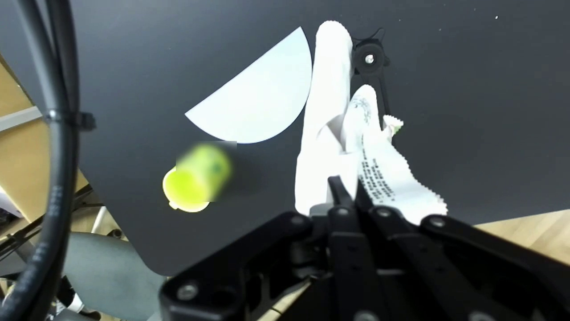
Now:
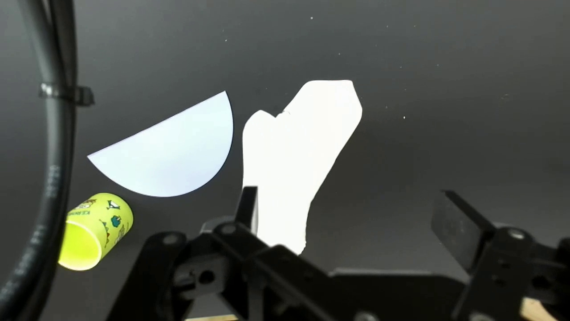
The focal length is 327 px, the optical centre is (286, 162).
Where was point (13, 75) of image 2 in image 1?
[116, 49]
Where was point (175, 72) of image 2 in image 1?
[251, 17]
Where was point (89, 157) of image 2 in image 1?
[186, 114]
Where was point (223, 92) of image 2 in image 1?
[299, 28]
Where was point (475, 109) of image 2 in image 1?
out of view
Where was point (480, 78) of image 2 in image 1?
out of view
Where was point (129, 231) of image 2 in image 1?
[229, 176]
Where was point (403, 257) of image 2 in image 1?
[505, 177]
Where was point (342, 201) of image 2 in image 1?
[431, 124]
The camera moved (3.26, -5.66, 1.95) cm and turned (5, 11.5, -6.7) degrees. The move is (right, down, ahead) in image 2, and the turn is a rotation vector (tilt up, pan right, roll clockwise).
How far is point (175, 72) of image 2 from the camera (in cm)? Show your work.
Same point in image 1: (251, 17)
Lens distortion: small
With the camera's turn undone = (251, 17) rotated by (-5, -11.5, 6.7) degrees = (201, 38)
Disparity in y = 38 − 72 = -34 px
Pixels from centre = 38 − 162 = -124 px
Depth = (focal length × move down − pixels from centre × move ahead) ÷ disparity = (327 × (-5.66) − (-124) × 1.95) ÷ (-34) = (-1850.82 − (-241.8)) ÷ (-34) = -1609.02 ÷ (-34) = 47.3 cm
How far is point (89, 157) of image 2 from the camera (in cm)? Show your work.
Same point in image 1: (186, 114)
Lens distortion: small
With the camera's turn undone = (186, 114) rotated by (-5, -11.5, 6.7) degrees = (115, 124)
Disparity in y = 124 − 157 = -33 px
Pixels from centre = 124 − 162 = -38 px
Depth = (focal length × move down − pixels from centre × move ahead) ÷ disparity = (327 × (-5.66) − (-38) × 1.95) ÷ (-33) = (-1850.82 − (-74.1)) ÷ (-33) = -1776.72 ÷ (-33) = 53.8 cm
